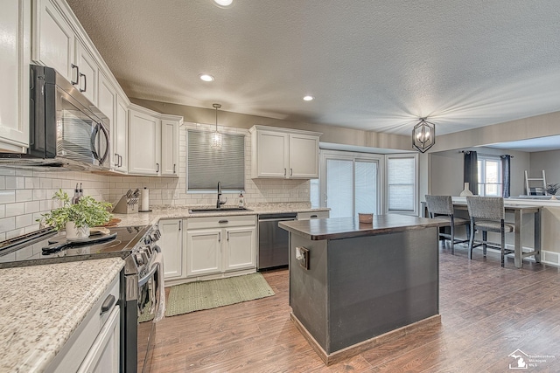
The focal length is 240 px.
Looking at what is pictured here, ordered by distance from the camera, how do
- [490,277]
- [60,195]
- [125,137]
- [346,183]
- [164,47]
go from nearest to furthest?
[60,195] → [164,47] → [125,137] → [490,277] → [346,183]

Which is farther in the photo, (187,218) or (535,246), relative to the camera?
(535,246)

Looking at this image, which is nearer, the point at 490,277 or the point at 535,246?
the point at 490,277

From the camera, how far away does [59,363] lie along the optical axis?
1.97 feet

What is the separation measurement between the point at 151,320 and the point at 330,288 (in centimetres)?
121

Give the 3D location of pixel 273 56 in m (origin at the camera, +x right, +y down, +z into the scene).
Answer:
(-0.06, -1.23, 2.24)

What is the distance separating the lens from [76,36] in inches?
60.3

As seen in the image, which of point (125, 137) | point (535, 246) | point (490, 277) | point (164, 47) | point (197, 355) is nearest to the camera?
point (197, 355)

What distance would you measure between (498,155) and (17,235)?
29.6 ft

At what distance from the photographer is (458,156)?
5.93 meters

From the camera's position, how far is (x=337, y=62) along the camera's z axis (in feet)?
7.72

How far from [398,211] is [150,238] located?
559 centimetres

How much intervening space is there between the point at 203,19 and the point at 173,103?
1.94m

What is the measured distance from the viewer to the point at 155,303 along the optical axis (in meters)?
1.56

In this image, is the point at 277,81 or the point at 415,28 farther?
the point at 277,81

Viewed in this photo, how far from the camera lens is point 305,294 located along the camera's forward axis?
6.42 feet

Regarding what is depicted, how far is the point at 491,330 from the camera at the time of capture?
2.00 meters

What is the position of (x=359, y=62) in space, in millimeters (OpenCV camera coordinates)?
(784, -1231, 2346)

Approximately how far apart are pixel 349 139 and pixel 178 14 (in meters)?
3.84

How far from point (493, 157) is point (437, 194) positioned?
90.2 inches

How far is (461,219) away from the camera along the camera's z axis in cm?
449

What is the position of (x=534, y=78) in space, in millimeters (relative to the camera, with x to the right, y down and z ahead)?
(2843, -1213, 2648)

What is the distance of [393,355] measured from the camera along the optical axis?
175cm
